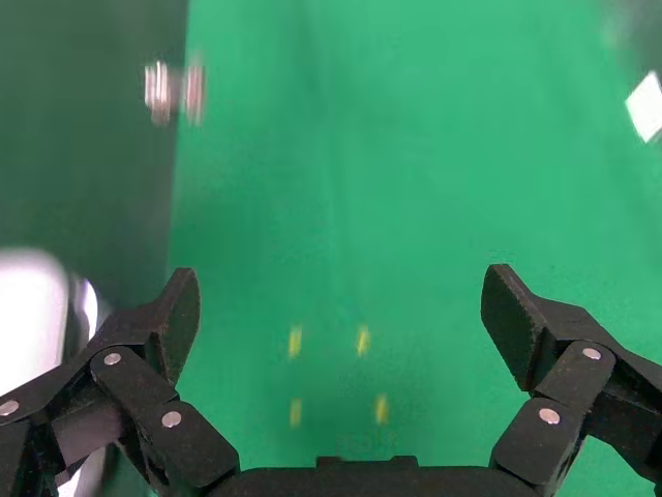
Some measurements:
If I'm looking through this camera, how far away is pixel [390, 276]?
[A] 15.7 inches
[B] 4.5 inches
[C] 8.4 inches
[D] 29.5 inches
A
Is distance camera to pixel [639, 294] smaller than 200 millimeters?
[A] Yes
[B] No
B
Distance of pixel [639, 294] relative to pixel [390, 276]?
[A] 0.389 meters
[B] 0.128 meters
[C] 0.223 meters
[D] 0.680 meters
C
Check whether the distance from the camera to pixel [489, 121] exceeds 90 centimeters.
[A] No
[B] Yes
A
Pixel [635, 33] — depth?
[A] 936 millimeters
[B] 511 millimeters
B
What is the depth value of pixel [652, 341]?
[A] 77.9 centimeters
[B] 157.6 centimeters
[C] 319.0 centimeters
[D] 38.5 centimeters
D
